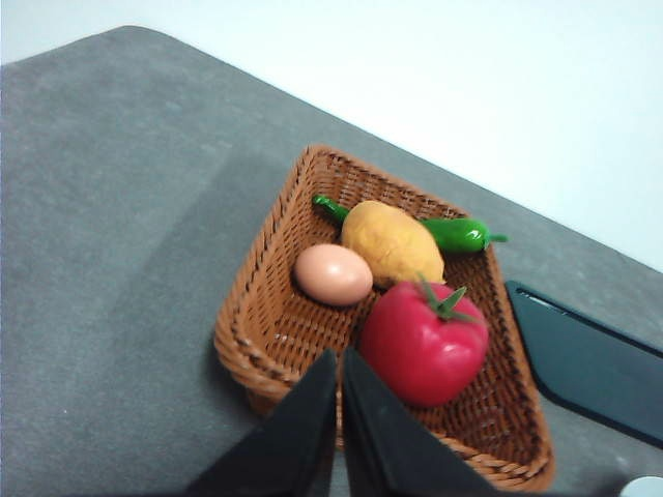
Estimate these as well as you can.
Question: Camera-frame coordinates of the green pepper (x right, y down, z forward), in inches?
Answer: (4.1, -0.5, 16.6)

